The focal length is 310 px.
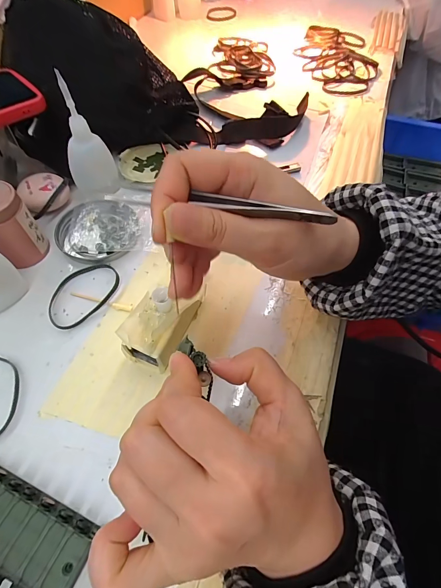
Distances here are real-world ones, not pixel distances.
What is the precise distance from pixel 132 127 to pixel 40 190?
0.418ft

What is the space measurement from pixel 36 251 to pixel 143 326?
146 millimetres

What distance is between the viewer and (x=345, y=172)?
14.67 inches

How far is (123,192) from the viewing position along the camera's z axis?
339mm

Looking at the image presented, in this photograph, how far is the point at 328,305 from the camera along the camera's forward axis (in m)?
0.236

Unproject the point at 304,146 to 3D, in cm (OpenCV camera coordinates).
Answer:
(11.2, -19.4, 41.1)

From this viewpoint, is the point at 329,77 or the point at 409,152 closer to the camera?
the point at 329,77

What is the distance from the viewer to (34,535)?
0.178 metres

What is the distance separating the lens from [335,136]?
419 millimetres

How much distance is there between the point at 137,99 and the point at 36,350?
0.285m

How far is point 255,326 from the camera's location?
26.8 centimetres

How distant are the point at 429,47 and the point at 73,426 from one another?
42.17 inches

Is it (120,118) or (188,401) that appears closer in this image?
(188,401)

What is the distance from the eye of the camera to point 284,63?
54.0cm

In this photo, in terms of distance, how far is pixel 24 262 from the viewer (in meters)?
0.292

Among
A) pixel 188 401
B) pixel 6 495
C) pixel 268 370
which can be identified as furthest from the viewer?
pixel 6 495

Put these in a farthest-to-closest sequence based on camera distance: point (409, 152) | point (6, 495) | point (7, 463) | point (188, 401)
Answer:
point (409, 152), point (7, 463), point (6, 495), point (188, 401)

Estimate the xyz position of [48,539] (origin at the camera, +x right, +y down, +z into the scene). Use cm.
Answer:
(-9.9, 14.3, 17.7)

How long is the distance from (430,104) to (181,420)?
44.71 inches

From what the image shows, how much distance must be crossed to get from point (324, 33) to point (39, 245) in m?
0.619

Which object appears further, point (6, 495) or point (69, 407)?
point (69, 407)

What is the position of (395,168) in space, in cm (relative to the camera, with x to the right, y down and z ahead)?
(36.1, -25.6, 63.6)

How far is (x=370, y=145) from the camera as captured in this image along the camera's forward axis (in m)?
0.399
